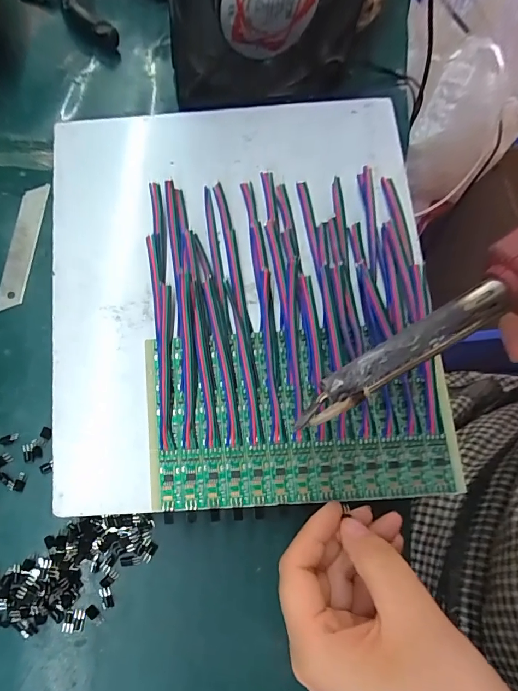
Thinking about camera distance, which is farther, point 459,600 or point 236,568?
point 459,600

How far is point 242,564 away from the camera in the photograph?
230 millimetres

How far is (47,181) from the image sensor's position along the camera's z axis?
1.030 ft

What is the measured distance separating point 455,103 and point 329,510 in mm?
575

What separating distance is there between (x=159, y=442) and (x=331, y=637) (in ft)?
0.405

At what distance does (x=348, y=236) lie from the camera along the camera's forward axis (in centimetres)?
28.3

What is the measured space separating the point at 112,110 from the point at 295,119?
0.144 m

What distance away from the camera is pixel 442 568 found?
28.0 centimetres

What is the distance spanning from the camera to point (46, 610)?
19.2 cm

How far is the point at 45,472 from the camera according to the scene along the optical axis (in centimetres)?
22.9

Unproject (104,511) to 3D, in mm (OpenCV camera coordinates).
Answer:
(-82, 89, 198)

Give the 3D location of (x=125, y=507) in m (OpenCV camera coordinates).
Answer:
(-0.071, 0.087, 0.200)

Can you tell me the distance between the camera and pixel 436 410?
9.85 inches

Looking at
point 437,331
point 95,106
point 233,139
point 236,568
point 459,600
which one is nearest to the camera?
point 437,331

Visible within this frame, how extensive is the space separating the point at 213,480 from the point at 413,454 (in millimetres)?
109

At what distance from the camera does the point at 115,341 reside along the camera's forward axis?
0.785 ft

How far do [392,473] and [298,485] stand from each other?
51mm

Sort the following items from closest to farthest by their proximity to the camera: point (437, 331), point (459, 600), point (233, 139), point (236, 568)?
point (437, 331)
point (236, 568)
point (459, 600)
point (233, 139)

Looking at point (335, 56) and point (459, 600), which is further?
point (335, 56)

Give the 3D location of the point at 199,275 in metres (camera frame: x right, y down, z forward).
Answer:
(-0.038, -0.036, 0.256)

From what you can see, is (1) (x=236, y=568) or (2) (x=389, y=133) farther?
(2) (x=389, y=133)

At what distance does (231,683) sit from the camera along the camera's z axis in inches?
7.83

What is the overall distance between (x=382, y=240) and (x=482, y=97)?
0.434 m
